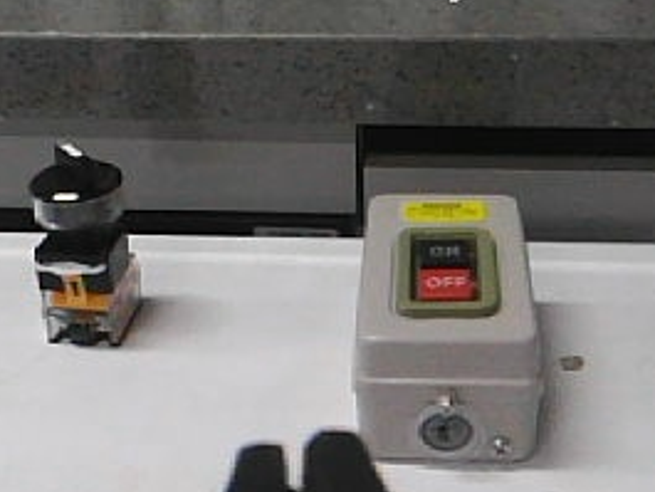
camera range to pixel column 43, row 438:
41.9 centimetres
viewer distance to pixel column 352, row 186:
53.4 centimetres
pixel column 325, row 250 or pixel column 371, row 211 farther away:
pixel column 325, row 250
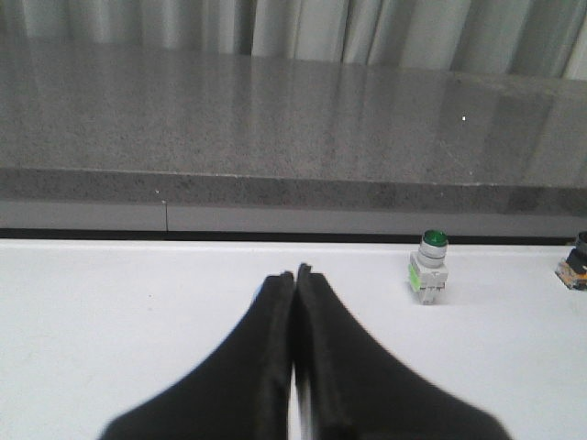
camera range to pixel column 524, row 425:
37.2 centimetres
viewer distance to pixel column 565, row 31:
114.2 centimetres
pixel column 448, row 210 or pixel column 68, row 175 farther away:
pixel column 448, row 210
